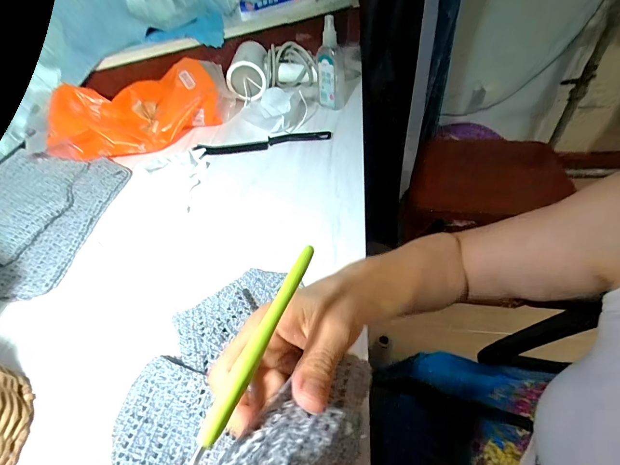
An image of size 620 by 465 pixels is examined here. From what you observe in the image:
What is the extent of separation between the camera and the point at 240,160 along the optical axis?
1.717 ft

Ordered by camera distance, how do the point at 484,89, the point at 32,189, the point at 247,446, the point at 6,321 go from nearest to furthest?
1. the point at 247,446
2. the point at 6,321
3. the point at 32,189
4. the point at 484,89

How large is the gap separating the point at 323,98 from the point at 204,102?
21.0 cm

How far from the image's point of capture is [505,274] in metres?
0.301

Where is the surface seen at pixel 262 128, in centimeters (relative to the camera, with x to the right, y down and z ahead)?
(-8.1, -17.7, 56.0)

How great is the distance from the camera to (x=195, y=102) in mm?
557

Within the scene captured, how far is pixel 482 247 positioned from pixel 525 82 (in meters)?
1.363

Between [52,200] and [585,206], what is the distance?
2.004 ft

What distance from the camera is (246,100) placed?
659 mm

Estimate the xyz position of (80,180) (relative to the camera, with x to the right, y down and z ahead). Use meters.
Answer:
(-0.355, -0.080, 0.509)

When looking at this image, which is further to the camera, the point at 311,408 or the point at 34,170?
the point at 34,170

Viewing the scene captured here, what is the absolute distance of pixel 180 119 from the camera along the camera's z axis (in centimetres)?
55.2

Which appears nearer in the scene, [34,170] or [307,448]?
[307,448]

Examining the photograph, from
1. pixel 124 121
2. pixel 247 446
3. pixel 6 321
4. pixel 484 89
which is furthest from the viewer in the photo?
pixel 484 89

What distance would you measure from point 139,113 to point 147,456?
57.1 cm

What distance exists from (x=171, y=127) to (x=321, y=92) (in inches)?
10.63

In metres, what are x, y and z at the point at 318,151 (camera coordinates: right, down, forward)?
(0.014, -0.133, 0.538)

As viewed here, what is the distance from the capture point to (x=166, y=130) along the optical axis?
1.842 feet

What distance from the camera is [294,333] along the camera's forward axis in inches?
7.34

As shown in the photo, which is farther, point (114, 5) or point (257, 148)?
point (114, 5)

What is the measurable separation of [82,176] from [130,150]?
0.268 feet

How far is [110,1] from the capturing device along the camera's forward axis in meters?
0.643

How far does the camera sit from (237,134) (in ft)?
1.847
